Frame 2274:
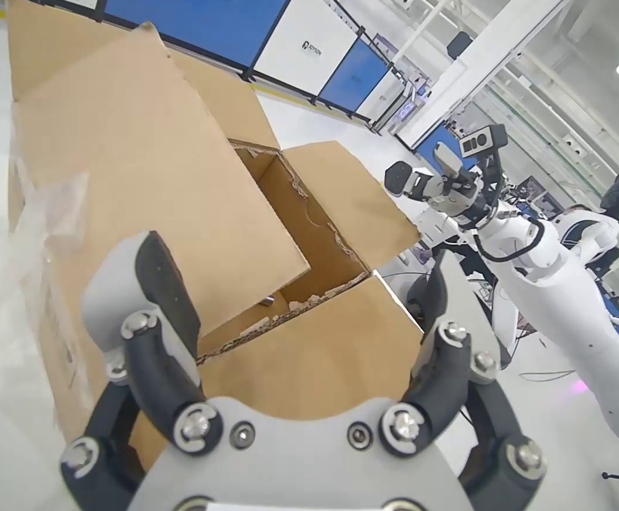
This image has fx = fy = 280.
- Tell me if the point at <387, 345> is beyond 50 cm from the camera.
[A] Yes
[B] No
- [B]
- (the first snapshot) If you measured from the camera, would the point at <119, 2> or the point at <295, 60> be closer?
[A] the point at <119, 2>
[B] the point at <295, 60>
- [A]
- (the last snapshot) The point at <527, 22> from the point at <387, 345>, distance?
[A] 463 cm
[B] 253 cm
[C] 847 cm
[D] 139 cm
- [C]
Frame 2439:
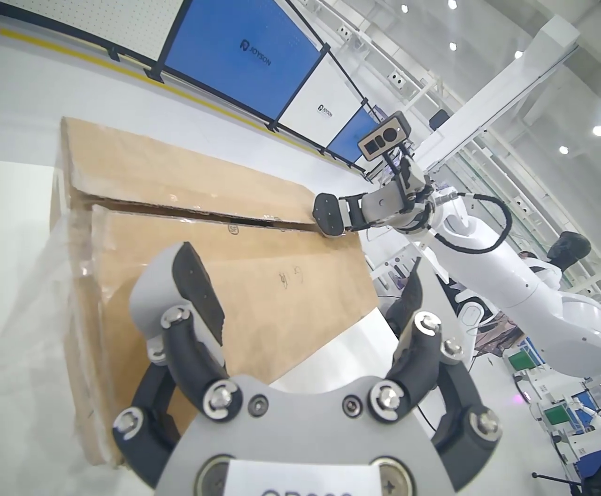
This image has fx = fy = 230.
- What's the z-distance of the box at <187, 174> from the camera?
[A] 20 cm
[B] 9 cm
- [A]
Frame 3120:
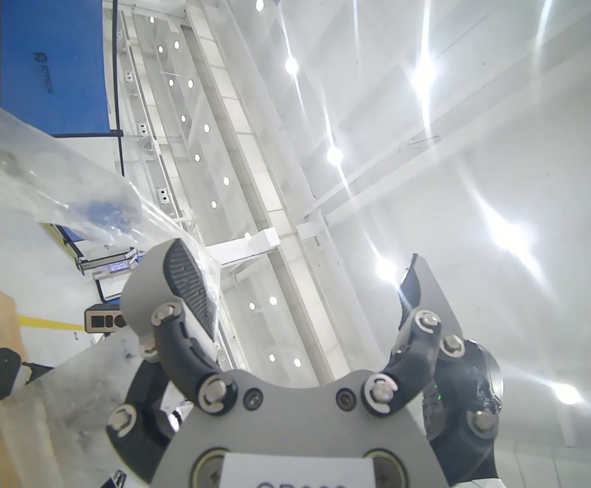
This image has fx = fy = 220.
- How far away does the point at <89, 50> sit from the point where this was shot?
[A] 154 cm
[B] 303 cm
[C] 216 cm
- [A]
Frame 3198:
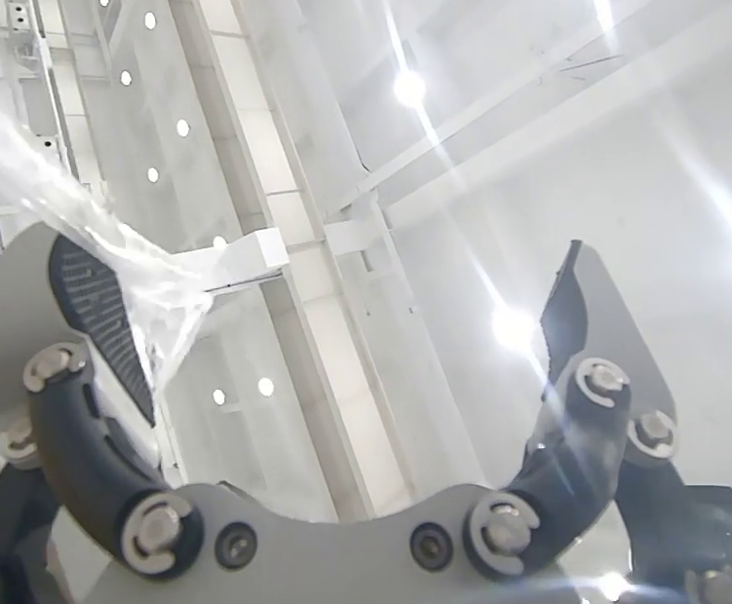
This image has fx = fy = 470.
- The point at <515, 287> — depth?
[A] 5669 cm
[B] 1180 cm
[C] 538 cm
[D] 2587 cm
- [C]
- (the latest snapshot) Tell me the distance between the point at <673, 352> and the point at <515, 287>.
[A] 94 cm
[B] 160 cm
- [B]
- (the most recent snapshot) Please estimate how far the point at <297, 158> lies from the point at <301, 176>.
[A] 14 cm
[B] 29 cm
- [B]
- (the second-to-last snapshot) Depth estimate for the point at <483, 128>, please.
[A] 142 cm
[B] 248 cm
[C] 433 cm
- [C]
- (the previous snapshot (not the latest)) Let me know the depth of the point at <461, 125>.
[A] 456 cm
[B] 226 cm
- [A]
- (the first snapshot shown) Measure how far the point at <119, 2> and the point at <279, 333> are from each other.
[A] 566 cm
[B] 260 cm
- [B]
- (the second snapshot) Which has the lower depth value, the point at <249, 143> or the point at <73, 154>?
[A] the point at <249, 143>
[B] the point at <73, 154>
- [B]
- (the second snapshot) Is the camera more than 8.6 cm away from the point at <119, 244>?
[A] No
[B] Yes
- [B]
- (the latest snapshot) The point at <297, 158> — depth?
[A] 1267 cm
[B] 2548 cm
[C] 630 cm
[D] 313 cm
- [C]
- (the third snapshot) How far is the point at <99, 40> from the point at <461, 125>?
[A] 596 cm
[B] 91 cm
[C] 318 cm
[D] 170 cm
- [A]
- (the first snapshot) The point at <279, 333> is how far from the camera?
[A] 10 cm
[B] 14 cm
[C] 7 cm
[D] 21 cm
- [D]
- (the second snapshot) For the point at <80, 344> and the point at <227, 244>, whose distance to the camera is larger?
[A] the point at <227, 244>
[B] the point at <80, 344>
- [A]
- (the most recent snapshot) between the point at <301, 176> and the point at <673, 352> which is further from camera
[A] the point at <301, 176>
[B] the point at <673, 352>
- [A]
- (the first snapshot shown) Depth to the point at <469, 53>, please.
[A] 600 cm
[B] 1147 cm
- [A]
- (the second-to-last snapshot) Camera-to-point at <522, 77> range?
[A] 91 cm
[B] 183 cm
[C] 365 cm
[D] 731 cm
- [C]
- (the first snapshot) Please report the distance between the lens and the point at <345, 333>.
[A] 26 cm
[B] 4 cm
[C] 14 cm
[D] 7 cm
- [A]
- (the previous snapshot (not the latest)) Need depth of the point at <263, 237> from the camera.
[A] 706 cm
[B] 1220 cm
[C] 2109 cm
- [A]
